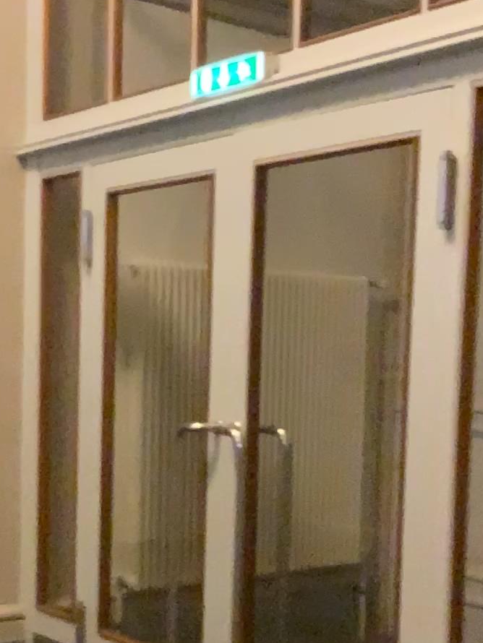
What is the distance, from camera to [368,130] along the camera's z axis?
11.0 ft

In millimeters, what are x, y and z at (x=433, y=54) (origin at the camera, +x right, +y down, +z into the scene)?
(505, -702, 3217)

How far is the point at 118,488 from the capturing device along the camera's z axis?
4355 mm

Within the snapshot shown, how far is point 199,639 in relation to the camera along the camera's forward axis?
3.81 m

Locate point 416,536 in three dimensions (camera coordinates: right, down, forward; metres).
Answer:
(0.47, 0.57, 3.10)

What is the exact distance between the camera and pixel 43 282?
15.5 feet

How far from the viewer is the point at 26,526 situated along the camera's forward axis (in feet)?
15.3

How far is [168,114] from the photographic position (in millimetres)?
4004

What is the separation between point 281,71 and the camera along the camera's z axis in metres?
3.58

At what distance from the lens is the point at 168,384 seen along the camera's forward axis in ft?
13.9

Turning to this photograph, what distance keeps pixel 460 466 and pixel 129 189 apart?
172 cm

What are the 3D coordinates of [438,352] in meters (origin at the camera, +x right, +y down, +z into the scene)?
(0.52, 0.08, 3.10)

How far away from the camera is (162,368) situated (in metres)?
4.24
